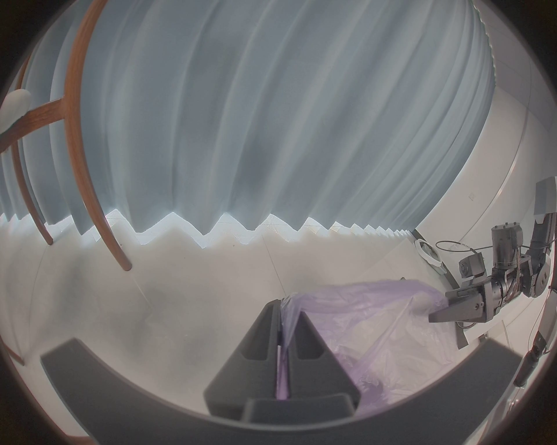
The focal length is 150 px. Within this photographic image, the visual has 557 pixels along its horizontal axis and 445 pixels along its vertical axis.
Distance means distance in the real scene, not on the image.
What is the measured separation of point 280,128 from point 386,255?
3.309 ft

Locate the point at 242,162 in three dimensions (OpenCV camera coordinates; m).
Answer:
(-0.103, -0.174, 0.408)

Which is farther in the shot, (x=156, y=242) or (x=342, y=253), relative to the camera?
(x=342, y=253)

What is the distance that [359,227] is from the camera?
39.21 inches

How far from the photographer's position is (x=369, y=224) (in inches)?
37.40

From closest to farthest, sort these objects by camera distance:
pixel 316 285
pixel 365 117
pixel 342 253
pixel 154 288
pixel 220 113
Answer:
pixel 220 113 < pixel 154 288 < pixel 365 117 < pixel 316 285 < pixel 342 253

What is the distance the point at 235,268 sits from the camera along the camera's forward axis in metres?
0.433

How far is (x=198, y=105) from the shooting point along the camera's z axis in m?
0.245

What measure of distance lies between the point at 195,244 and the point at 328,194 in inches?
22.07

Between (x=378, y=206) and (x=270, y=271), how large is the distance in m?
0.775

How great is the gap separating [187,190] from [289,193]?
345 millimetres

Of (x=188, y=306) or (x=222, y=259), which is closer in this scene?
(x=188, y=306)

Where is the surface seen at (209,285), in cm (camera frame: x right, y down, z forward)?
(-18.3, 16.7, 36.2)

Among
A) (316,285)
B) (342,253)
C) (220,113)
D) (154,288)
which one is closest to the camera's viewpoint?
(220,113)

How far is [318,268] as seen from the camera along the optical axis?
55.8 cm

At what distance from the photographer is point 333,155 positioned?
436 mm

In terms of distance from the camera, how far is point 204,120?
25.9cm

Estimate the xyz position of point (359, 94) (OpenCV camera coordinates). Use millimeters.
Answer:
(229, -362, 309)

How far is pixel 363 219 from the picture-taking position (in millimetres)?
870

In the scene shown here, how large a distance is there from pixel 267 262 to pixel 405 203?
44.05 inches

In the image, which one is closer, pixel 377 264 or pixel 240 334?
pixel 240 334

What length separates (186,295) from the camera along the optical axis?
317mm

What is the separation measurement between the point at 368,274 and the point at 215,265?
676mm
